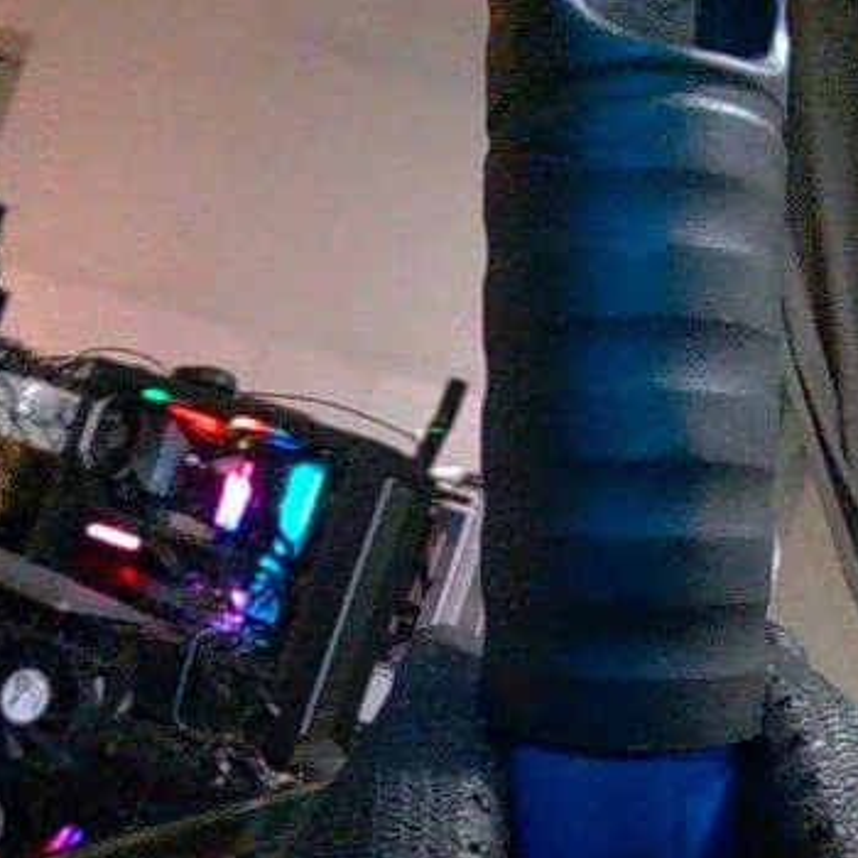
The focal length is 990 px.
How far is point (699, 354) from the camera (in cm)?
6.6
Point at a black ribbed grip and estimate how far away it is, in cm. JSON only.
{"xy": [636, 167], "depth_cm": 6.4}
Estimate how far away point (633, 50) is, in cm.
6.4
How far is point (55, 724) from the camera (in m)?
0.893
